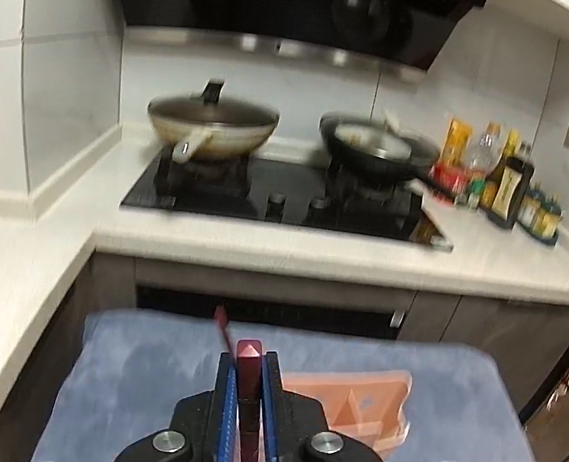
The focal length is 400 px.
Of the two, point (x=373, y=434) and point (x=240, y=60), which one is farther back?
Point (x=240, y=60), it's more distant.
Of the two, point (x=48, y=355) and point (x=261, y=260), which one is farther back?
Point (x=261, y=260), it's more distant.
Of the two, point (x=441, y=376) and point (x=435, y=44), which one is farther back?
Point (x=435, y=44), it's more distant.
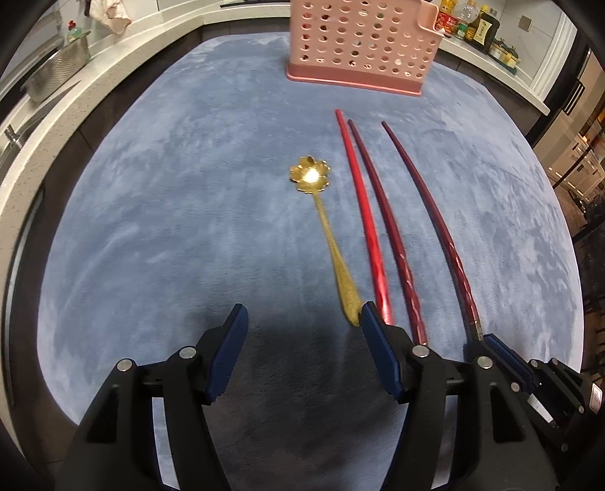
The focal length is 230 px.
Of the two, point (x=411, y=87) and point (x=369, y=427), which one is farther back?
Point (x=411, y=87), it's more distant.
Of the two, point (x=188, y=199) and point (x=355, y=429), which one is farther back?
Point (x=188, y=199), it's more distant.
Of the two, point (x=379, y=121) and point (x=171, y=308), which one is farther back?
Point (x=379, y=121), it's more distant.
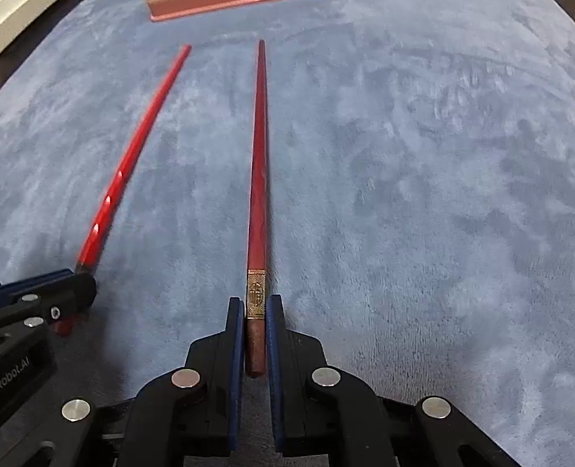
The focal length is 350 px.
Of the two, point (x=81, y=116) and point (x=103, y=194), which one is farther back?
Point (x=81, y=116), it's more distant.
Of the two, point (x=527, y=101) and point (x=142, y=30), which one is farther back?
Point (x=142, y=30), it's more distant.
